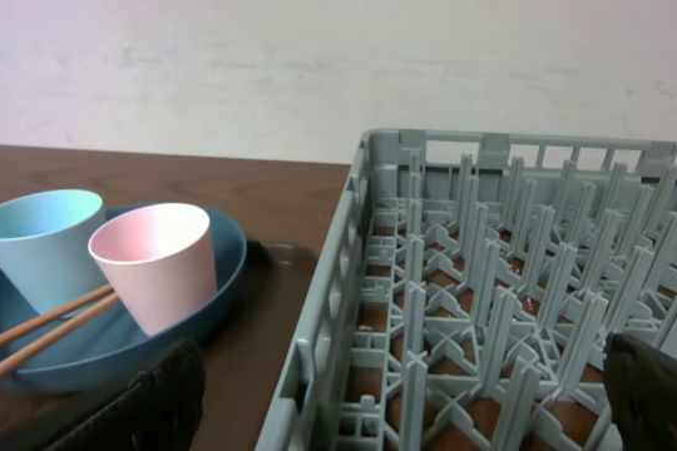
- how far from the pink cup @ (x=171, y=292) are the gripper tips right now
Answer in mm.
- The pink cup @ (x=171, y=292) is 234 mm away.
